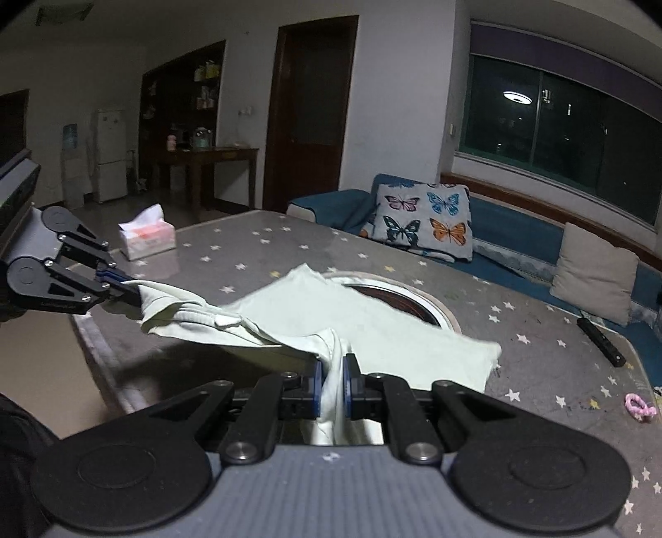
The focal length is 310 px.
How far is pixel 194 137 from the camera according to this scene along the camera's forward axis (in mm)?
2717

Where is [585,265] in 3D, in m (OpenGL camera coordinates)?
(1.511, 0.117, -1.353)

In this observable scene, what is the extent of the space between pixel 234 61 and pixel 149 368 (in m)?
3.507

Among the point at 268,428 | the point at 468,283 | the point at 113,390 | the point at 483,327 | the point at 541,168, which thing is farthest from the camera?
the point at 541,168

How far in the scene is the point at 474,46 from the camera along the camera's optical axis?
75.55 inches

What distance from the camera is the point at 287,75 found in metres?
2.405

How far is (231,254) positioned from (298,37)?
2842mm

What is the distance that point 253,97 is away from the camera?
2625 millimetres

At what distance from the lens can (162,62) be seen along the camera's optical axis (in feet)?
10.216

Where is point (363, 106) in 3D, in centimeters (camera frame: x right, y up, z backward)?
(24.7, 140.4, -210.6)

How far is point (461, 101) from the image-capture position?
2139mm

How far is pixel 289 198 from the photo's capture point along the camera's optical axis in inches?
113.67

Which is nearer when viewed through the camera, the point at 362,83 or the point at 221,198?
the point at 362,83

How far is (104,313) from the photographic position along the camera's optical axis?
394 mm

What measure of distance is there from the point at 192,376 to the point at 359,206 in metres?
1.887

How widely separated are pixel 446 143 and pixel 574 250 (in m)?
1.234

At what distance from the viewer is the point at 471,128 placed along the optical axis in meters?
2.323

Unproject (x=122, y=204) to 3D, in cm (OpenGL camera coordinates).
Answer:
(-297.4, 114.7, -347.8)

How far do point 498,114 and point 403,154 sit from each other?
1116 mm

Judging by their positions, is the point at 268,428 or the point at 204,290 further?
the point at 204,290

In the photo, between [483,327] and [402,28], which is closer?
[483,327]

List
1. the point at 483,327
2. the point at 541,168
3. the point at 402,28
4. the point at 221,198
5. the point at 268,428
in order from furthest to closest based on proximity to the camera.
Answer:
the point at 221,198, the point at 541,168, the point at 402,28, the point at 483,327, the point at 268,428

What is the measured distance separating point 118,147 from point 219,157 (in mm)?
2489
